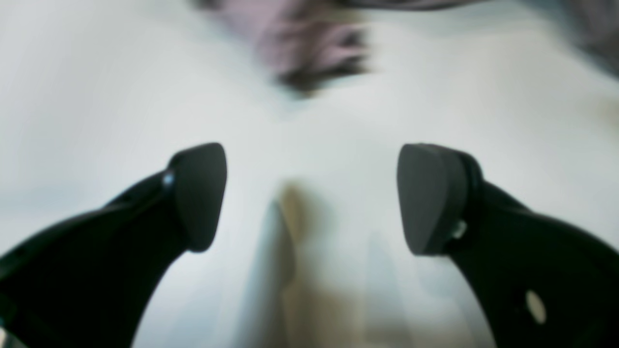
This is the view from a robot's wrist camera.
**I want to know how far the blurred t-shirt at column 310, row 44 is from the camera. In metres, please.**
0.174 m

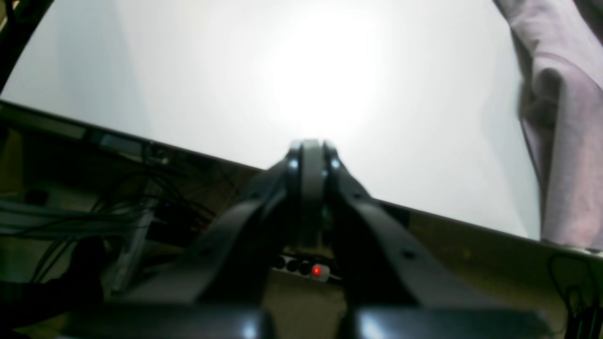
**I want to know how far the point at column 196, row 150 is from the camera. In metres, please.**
0.222 m

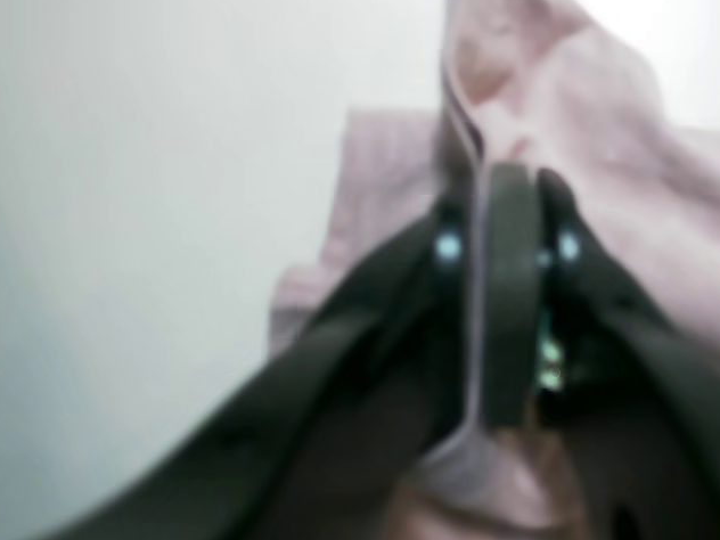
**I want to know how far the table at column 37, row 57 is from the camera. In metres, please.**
0.188 m

